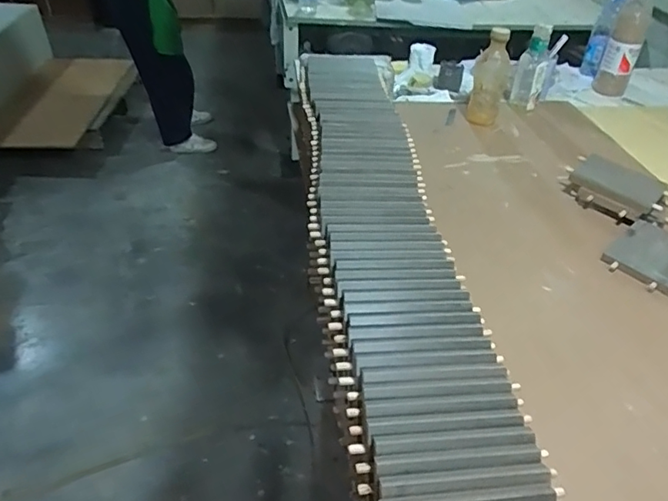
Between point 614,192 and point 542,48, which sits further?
point 542,48

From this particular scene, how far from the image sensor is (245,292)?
2.124 meters

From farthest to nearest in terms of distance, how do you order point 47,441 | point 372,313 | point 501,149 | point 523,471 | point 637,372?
point 47,441 > point 501,149 > point 637,372 > point 372,313 > point 523,471

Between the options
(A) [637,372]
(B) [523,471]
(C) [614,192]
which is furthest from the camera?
(C) [614,192]

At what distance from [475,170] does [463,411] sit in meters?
0.654

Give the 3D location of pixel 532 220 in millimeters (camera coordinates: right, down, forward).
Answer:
(359, -54, 925)

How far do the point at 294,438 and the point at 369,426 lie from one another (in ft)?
3.757

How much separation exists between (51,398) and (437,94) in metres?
1.544

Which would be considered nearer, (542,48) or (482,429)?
(482,429)

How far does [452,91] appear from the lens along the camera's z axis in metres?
1.363

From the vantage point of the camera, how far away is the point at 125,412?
173.5 centimetres

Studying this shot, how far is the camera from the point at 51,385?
182.9cm

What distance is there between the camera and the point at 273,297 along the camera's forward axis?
6.777 ft

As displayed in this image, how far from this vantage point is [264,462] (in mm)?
1537

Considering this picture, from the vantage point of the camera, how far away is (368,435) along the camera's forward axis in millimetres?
496

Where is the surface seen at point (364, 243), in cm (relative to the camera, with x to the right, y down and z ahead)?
(4.3, -0.9, 71.3)

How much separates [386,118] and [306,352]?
1.038 metres

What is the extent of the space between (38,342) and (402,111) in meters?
1.641

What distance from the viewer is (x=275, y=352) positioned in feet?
6.110

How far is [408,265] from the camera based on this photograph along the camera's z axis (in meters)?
0.676

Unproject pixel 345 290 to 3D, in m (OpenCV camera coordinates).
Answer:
(0.016, 0.049, 0.640)

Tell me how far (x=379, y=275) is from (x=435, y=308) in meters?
0.086
